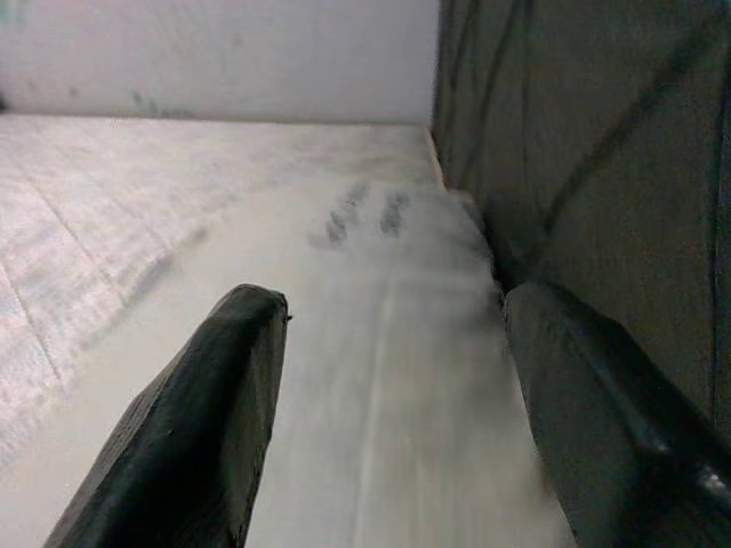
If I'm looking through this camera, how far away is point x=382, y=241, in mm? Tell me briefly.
Maybe 365mm.
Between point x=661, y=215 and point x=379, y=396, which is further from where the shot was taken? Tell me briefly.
Probably point x=379, y=396.
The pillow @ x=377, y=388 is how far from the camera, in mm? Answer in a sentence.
The pillow @ x=377, y=388 sits about 238mm away.
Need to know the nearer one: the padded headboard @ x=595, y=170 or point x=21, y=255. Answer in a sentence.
Pretty sure it's the padded headboard @ x=595, y=170.
